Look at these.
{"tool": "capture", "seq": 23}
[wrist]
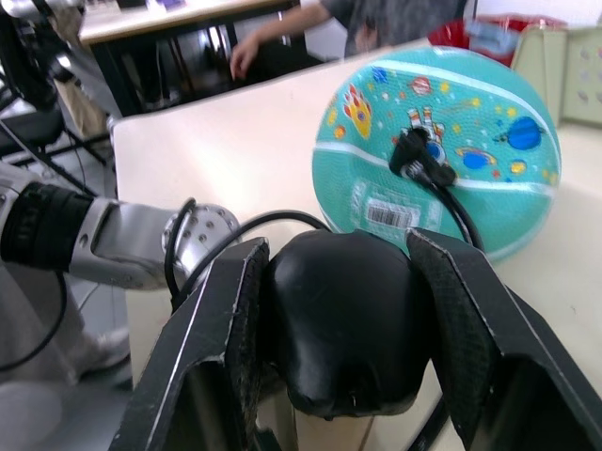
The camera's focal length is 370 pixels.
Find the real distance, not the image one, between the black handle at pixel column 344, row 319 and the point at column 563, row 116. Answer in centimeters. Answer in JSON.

{"value_cm": 50.4}

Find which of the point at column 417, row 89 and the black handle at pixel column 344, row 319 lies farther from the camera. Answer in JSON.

{"value": "point at column 417, row 89"}

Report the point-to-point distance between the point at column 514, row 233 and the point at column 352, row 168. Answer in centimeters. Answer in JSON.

{"value_cm": 11.0}

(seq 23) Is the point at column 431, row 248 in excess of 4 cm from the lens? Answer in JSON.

{"value": true}

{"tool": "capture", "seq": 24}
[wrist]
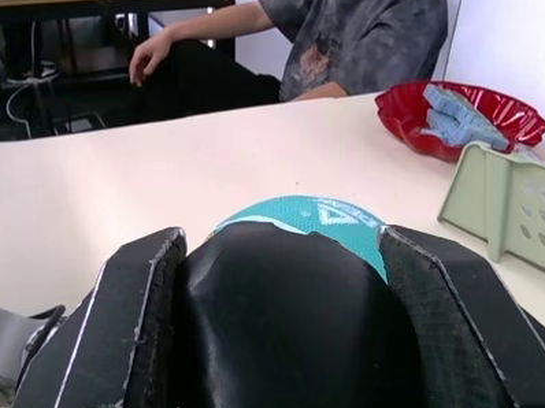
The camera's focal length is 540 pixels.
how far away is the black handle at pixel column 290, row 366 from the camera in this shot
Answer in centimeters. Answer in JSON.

{"value_cm": 6.9}

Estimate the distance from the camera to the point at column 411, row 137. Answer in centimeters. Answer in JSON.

{"value_cm": 76.3}

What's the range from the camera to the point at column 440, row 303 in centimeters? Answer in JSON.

{"value_cm": 7.2}

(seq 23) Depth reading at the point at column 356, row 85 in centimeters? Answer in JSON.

{"value_cm": 25.3}

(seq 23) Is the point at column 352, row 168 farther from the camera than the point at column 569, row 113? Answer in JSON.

{"value": false}

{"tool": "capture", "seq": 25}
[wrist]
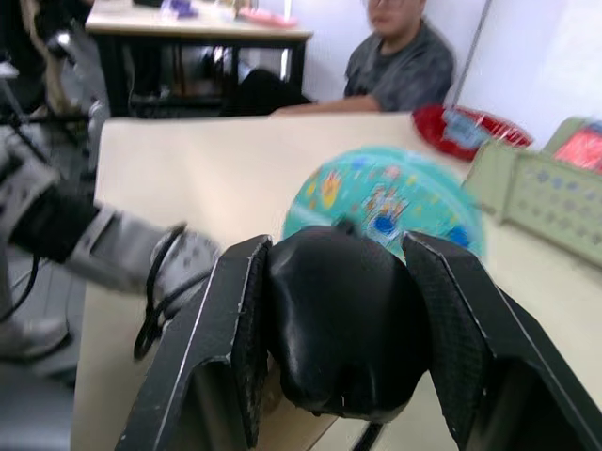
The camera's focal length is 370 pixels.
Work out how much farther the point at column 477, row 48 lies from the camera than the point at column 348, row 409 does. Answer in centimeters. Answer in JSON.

{"value_cm": 80.2}

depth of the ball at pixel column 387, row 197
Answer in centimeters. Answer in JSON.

{"value_cm": 26.3}

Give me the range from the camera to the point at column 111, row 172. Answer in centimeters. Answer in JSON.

{"value_cm": 51.5}

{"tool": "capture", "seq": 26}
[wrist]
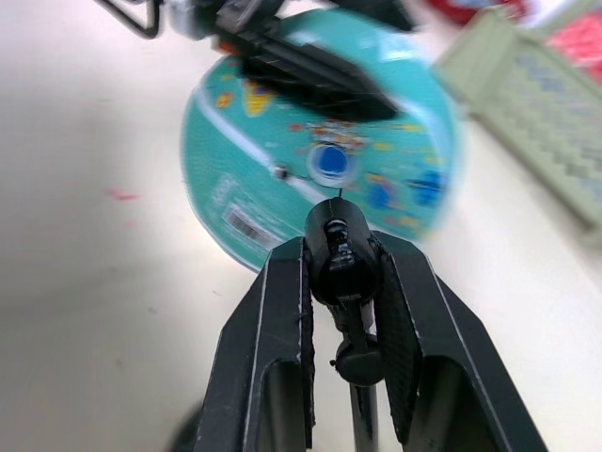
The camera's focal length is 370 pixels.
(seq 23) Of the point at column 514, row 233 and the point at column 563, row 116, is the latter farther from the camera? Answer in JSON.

{"value": true}

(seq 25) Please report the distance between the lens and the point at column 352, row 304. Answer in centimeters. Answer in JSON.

{"value_cm": 7.4}

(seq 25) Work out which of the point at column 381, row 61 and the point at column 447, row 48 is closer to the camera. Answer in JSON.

{"value": "point at column 447, row 48"}

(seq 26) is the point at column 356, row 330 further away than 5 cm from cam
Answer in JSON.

{"value": true}

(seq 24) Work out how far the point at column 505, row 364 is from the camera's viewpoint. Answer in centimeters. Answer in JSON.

{"value_cm": 6.1}

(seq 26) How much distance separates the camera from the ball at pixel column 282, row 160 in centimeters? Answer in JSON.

{"value_cm": 17.0}

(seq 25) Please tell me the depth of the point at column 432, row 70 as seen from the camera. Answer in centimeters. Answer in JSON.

{"value_cm": 98.8}

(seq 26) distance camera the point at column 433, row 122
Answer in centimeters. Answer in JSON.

{"value_cm": 17.6}

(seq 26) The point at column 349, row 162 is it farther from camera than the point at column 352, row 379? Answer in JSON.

{"value": true}

